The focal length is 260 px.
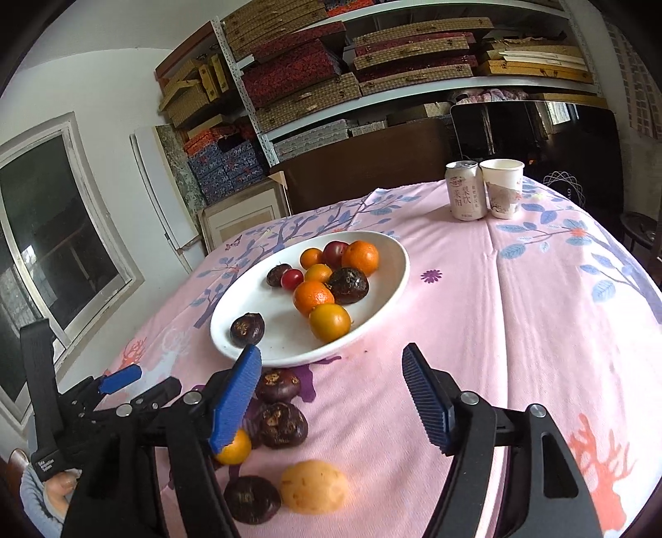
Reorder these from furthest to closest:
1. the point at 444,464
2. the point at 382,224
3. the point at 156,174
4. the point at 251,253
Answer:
the point at 156,174
the point at 251,253
the point at 382,224
the point at 444,464

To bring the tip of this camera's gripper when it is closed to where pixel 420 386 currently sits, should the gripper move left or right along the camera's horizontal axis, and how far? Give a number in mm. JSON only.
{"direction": "right", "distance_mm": 33}

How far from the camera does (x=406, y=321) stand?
0.24 meters

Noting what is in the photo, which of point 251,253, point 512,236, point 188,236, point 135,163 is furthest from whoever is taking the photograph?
point 188,236

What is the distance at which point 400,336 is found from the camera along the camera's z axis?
22.8 centimetres

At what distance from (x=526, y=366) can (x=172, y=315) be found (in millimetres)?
542

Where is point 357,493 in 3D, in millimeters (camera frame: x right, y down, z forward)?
(16, 137, 122)

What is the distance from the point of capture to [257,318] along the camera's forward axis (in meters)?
0.28

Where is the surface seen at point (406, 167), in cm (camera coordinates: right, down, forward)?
(32.5, -50.8, 102.2)

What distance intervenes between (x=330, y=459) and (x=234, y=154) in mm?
1543

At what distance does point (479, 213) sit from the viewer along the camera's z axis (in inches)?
13.50

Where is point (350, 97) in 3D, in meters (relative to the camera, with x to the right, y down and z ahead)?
(0.079, -0.823, 0.916)

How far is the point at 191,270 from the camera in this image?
1.43 m

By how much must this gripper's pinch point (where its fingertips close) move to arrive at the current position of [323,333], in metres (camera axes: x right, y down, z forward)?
(-0.010, 0.009, 0.093)

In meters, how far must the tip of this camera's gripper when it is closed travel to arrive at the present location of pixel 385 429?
0.08

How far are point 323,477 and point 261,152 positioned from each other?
58.50 inches

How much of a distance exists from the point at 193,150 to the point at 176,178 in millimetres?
214

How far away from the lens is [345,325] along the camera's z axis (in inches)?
8.89

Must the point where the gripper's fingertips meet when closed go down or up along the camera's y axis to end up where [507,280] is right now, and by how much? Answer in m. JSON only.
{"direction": "up", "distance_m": 0.038}

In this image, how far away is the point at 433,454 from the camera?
128 millimetres

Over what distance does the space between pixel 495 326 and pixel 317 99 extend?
1.17 m

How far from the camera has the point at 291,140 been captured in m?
1.15

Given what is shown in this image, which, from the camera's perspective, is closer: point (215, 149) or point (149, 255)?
point (149, 255)

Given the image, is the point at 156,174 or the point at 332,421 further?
the point at 156,174

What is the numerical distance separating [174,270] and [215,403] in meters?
1.53

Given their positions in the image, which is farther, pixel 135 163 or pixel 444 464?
pixel 135 163

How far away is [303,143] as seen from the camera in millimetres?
1141
